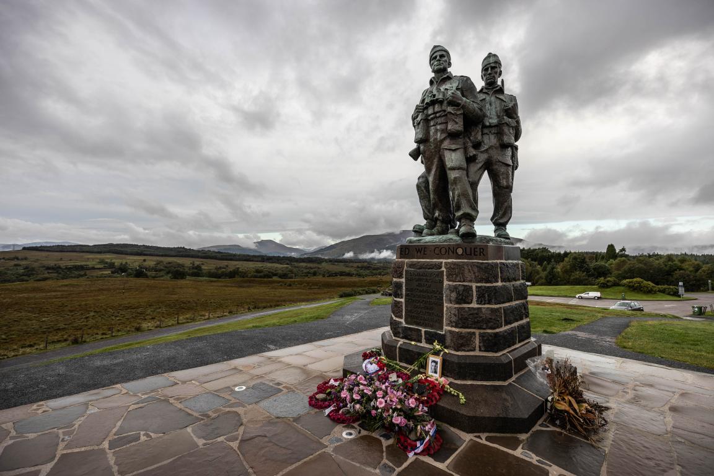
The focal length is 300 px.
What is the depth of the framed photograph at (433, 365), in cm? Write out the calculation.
Edges: (434, 355), (434, 376)
True size ≈ 29.5 cm
Apparent size = 376 - 355 = 21 px
Distance = focal length * true size / apparent size = 300 * 29.5 / 21 = 421.4 cm
